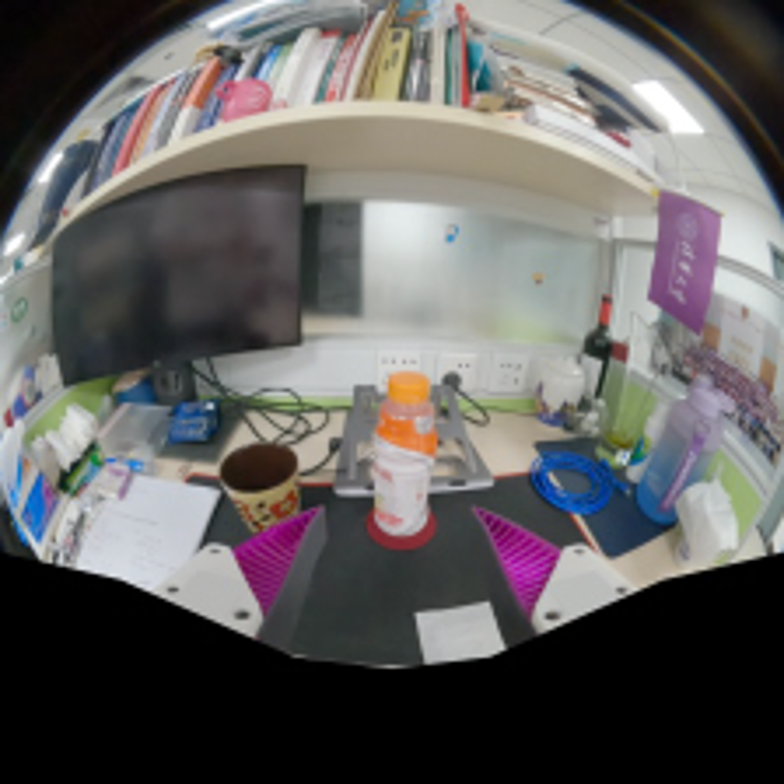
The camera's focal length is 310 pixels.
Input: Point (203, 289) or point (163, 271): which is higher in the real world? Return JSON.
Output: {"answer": "point (163, 271)"}
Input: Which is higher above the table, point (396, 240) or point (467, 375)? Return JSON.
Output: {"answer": "point (396, 240)"}
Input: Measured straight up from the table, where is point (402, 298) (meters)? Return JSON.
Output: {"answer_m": 0.225}
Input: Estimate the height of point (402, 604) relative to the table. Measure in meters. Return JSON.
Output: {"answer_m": 0.000}
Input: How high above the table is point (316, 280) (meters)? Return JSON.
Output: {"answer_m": 0.260}
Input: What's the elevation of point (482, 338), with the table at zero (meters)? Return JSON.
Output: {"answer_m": 0.152}
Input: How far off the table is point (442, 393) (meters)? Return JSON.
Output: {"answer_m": 0.074}
